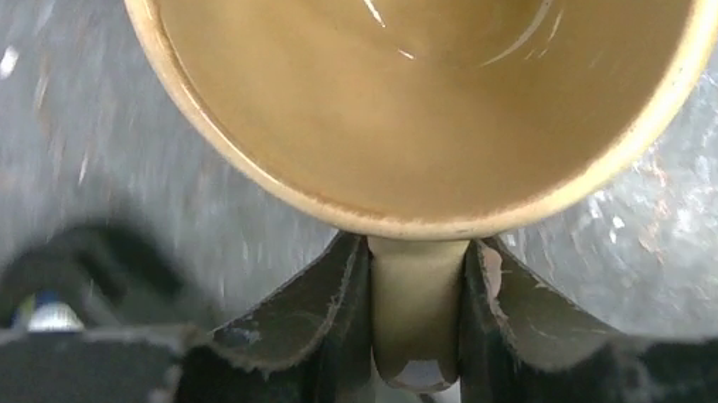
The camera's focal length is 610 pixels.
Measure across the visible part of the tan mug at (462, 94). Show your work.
Actual size ~ 7.9 cm
Opposite edges: (170, 94), (687, 94)
Size in the image = 687 - 170 = 517 px
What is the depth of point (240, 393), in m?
0.033
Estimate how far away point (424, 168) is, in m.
0.111
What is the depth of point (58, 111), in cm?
26.0
